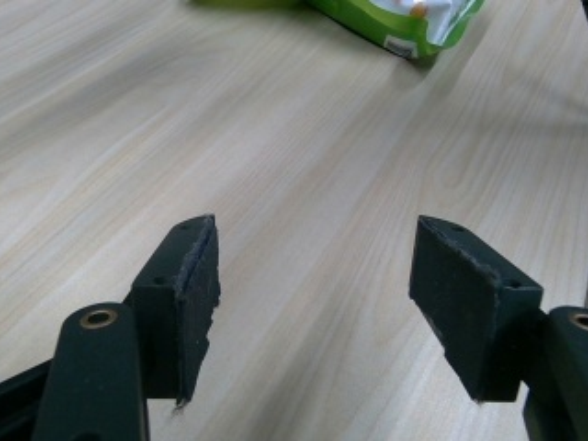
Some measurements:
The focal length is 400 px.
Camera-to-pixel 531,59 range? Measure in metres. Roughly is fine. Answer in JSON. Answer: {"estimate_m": 0.28}
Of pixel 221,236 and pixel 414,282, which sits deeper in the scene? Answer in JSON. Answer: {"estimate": "pixel 221,236"}
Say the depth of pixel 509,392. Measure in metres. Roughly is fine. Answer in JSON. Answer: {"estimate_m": 0.08}
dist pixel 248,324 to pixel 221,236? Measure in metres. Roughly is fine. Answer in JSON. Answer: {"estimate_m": 0.04}
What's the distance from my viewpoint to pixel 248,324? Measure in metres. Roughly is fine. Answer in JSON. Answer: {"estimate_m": 0.16}
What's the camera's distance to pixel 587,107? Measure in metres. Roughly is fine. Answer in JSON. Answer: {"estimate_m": 0.25}
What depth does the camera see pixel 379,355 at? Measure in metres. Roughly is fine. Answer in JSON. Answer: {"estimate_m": 0.15}
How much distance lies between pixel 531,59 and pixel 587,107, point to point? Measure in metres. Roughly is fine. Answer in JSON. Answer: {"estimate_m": 0.05}
